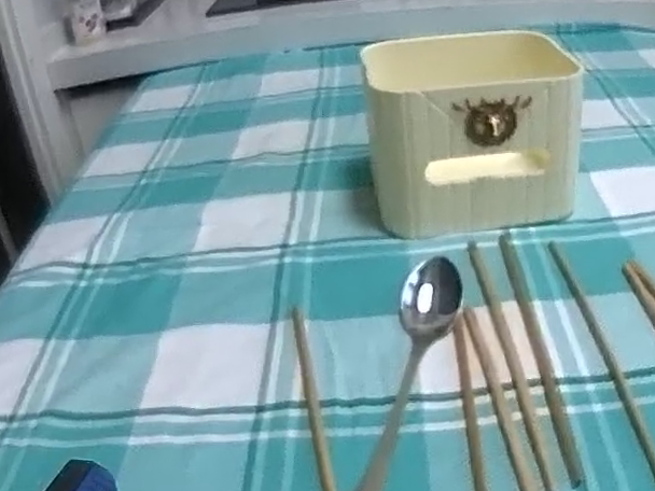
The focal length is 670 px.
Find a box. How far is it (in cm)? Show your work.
Position in the image: (472, 117)
Edge pixels: (369, 142), (579, 122)
Span in the image = √((579 - 369)² + (142 - 122)²) = 211 px
Real span ≈ 15.7 cm
Distance from the camera = focal length × real span / span in the image = 670 × 15.7 / 211 = 49.9 cm
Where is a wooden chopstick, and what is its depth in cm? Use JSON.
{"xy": [310, 394], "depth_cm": 38.5}
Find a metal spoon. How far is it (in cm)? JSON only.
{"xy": [430, 297], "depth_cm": 43.2}
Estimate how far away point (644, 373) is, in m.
0.381
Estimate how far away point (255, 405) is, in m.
0.386
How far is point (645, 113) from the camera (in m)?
0.686
